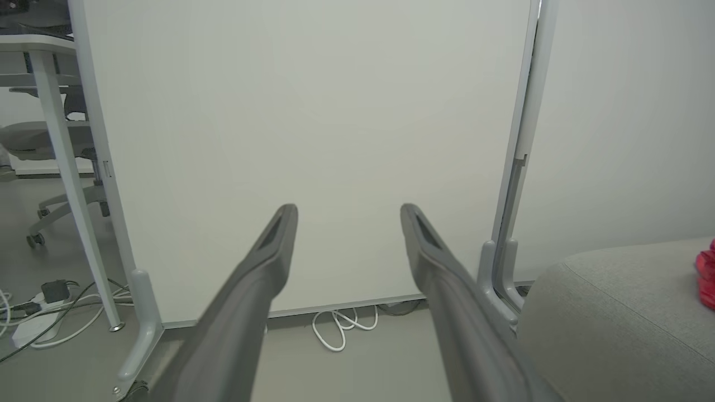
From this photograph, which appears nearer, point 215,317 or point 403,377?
point 215,317

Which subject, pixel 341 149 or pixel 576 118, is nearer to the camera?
pixel 341 149

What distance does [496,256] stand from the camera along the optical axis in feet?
2.865

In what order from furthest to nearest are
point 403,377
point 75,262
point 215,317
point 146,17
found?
1. point 75,262
2. point 403,377
3. point 146,17
4. point 215,317

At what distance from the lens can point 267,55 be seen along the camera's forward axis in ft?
1.890

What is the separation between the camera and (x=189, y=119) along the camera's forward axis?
585 mm

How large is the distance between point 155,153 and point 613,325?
3.017 ft

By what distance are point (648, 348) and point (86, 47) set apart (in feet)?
3.580

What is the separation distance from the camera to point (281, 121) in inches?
24.47

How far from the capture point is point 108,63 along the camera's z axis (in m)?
0.524

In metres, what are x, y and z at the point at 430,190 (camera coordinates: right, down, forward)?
(0.198, -0.004, 0.748)

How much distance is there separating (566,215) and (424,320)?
0.566 metres

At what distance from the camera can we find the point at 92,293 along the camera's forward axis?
3.067 feet

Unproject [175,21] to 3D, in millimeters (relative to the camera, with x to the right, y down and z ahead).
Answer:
(-363, -339, 526)

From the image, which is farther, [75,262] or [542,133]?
[75,262]

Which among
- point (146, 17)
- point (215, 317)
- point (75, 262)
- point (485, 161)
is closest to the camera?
point (215, 317)

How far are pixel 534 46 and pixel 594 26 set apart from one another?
0.572ft

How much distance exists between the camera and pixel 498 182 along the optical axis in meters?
0.784

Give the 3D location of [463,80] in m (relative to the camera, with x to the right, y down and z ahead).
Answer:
(0.258, -0.276, 0.671)

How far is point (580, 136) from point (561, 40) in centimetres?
27.8

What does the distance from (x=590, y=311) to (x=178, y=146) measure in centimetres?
86.5

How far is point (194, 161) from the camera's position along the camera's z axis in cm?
61.2

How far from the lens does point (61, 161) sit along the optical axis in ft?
2.176
